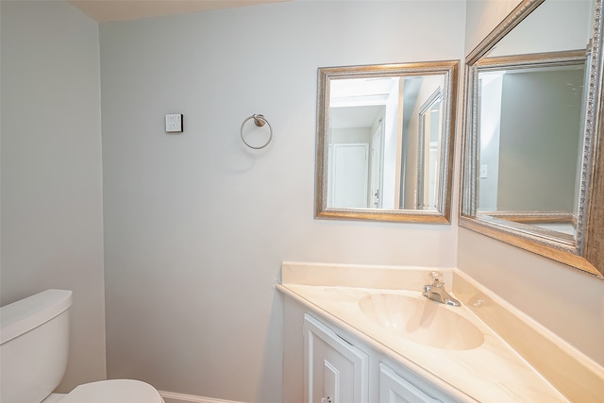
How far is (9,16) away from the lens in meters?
1.07

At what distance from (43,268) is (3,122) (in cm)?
69

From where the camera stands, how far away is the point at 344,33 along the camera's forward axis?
4.07 ft

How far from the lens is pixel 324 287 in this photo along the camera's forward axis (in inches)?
50.3

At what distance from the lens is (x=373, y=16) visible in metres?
1.21

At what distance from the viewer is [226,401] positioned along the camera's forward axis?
1.43m

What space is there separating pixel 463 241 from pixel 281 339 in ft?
3.52

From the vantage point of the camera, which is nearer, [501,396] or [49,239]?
[501,396]

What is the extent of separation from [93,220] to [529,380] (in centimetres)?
205

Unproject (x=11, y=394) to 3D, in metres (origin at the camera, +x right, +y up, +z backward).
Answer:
(-1.05, -0.69, -0.88)

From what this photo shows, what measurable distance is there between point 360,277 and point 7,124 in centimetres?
177

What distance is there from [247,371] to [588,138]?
1.71m

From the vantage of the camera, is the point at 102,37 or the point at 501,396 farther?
the point at 102,37

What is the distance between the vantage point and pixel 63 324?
1.08 metres

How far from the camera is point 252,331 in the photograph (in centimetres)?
139

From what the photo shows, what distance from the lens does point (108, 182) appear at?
1.48 meters

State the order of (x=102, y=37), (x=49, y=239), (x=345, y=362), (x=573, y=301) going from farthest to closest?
(x=102, y=37) → (x=49, y=239) → (x=345, y=362) → (x=573, y=301)

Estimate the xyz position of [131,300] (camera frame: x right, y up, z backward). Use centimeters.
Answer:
(-105, -61, -150)

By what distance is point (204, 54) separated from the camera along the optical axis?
137 cm

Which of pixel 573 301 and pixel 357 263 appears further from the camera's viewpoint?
pixel 357 263

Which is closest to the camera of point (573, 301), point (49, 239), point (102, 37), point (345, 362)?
point (573, 301)

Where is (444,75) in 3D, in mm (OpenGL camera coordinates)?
(679, 596, -1155)

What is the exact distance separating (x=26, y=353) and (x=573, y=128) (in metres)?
1.90
